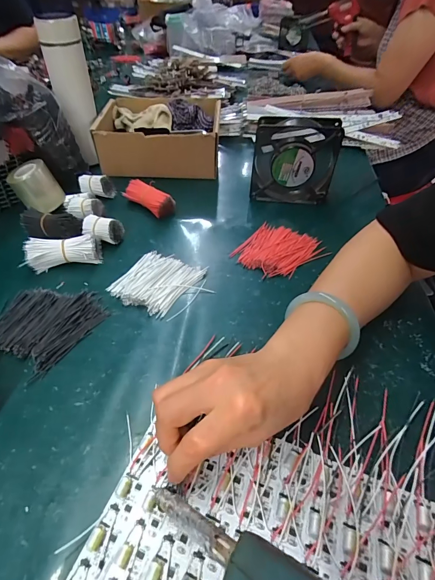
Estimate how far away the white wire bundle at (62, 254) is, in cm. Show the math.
Opposite edges: (24, 256), (101, 251)
Actual size ≈ 10.2 cm
Apparent size = √((101 - 24)² + (256 - 251)²) = 77 px
Focal length ≈ 330 px
Depth = focal length × actual size / apparent size = 330 × 10.2 / 77 = 43.7 cm
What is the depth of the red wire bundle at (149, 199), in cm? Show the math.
Opposite edges: (128, 184), (173, 213)
Actual size ≈ 8.7 cm
Apparent size = √((173 - 128)² + (213 - 184)²) = 54 px
Depth = focal length × actual size / apparent size = 330 × 8.7 / 54 = 53.2 cm
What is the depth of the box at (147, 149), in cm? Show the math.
Opposite edges: (91, 134), (218, 137)
Actual size ≈ 23.9 cm
Apparent size = √((218 - 91)² + (137 - 134)²) = 127 px
Depth = focal length × actual size / apparent size = 330 × 23.9 / 127 = 62.1 cm
